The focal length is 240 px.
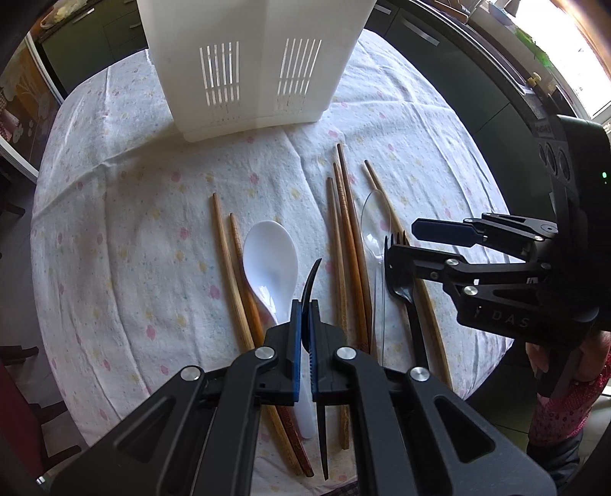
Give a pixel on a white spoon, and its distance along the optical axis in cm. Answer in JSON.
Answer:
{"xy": [273, 267], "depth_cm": 15.9}

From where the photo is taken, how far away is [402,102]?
23.7cm

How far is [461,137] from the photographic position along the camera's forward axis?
0.827ft

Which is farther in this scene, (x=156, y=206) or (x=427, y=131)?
(x=427, y=131)

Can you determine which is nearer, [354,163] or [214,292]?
[214,292]

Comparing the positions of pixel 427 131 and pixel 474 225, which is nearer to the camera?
pixel 474 225

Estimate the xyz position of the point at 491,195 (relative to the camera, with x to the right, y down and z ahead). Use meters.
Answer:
(0.253, -0.074, 0.236)

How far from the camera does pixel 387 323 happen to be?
0.562 feet

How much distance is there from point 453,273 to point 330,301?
0.290ft

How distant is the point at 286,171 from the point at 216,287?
0.341 ft

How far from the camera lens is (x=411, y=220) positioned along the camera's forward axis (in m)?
0.197

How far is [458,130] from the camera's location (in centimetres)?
25.4

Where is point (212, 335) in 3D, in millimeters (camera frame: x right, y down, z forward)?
(-63, 59, 147)

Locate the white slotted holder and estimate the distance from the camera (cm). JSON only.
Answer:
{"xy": [256, 65], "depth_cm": 11.6}

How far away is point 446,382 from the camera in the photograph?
0.539 ft

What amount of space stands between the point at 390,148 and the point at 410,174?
0.033 m

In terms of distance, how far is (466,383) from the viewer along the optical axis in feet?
0.562

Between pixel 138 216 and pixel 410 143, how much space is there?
27.4 cm

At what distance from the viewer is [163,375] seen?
0.131 m
